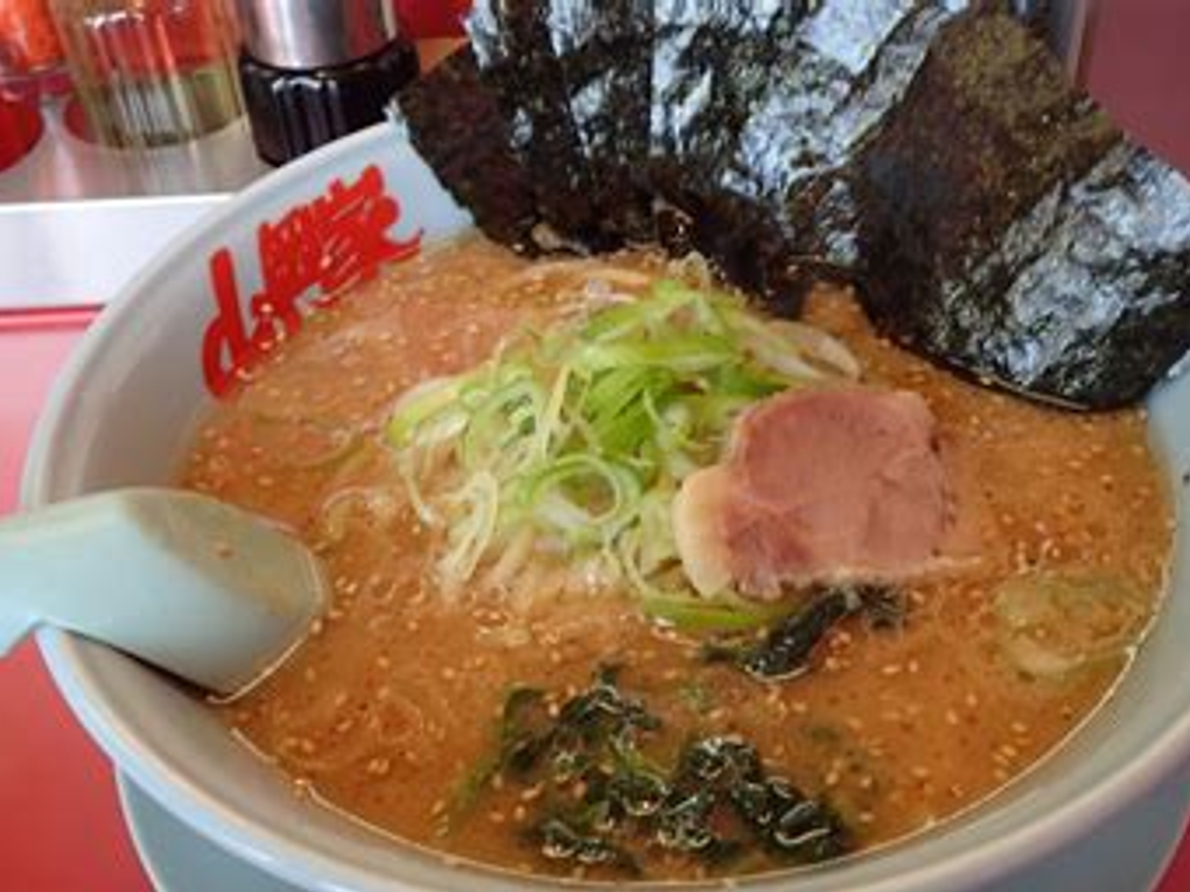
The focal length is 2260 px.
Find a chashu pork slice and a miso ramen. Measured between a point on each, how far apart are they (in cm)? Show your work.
Chashu pork slice: at (817, 494), depth: about 39.4 cm
Miso ramen: at (603, 603), depth: about 38.8 cm
Offset in the image plane: about 4.1 cm
Depth offset = 39.4 - 38.8 = 0.6 cm
Distance = sqrt(offset in the image plane^2 + depth offset^2) = sqrt(4.1^2 + 0.6^2) = 4.1 cm
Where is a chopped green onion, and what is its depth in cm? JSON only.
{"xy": [600, 439], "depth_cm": 39.8}
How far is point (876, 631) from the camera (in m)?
0.381
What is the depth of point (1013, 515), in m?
0.400
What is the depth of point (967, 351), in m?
0.430
